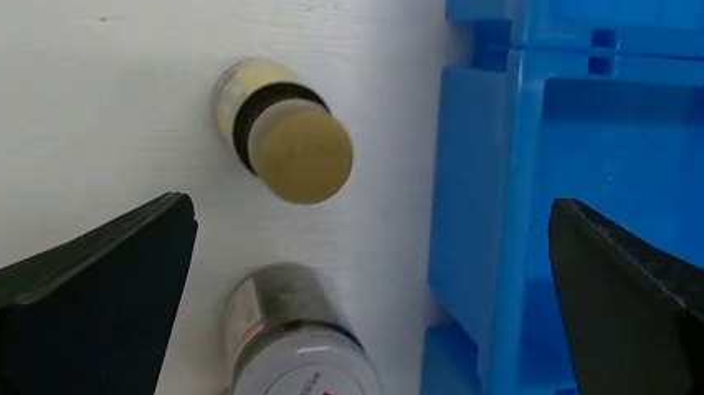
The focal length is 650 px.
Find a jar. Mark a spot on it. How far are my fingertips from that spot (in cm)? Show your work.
Where the fingertips would meet: pixel (367, 211), depth ≈ 14.9 cm
Jar: pixel (306, 387), depth ≈ 25.9 cm
Ahead = object depth − fingertip depth = 25.9 − 14.9 = 11.0 cm
Right of the fingertips ≈ -2.8 cm
Down from the fingertips ≈ 8.3 cm
Total distance = √(ahead² + right² + down²) = √(11.0² + (-2.8)² + 8.3²) = 14.1 cm
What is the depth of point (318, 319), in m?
0.28
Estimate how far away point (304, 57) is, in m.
0.33
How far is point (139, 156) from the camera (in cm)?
31.7
